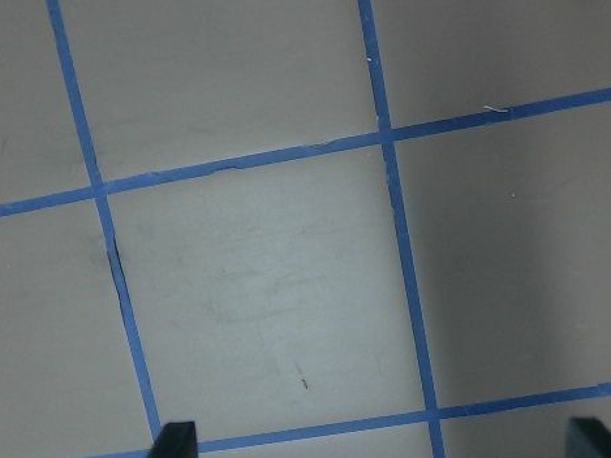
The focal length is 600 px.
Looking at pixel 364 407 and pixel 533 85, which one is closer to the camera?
pixel 533 85

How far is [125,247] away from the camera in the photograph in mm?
512

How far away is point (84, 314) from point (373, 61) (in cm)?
32.2

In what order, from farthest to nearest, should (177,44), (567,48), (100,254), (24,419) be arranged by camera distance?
(24,419), (100,254), (177,44), (567,48)

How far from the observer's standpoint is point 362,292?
49.8 centimetres

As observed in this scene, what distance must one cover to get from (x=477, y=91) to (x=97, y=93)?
0.991 feet

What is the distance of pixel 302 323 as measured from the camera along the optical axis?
50.8 centimetres

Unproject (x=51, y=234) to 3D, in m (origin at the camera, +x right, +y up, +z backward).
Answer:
(-0.213, -0.005, -0.517)

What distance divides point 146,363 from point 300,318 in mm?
141

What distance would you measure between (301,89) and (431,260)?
0.17 m

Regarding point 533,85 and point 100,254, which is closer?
point 533,85

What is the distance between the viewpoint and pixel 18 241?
0.52 m

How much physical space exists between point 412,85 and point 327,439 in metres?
0.31

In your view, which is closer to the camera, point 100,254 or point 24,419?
point 100,254

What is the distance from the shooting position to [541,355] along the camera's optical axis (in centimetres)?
49.2

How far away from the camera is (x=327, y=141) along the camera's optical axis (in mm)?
478

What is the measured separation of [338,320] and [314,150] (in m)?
0.14

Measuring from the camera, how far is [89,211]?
1.672 feet

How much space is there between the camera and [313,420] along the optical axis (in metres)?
0.52

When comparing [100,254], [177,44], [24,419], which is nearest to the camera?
[177,44]

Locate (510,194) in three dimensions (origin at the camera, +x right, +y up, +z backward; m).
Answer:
(0.162, 0.027, -0.470)

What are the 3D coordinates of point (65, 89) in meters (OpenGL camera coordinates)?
(-0.193, 0.113, -0.492)

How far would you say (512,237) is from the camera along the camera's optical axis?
47.6 cm
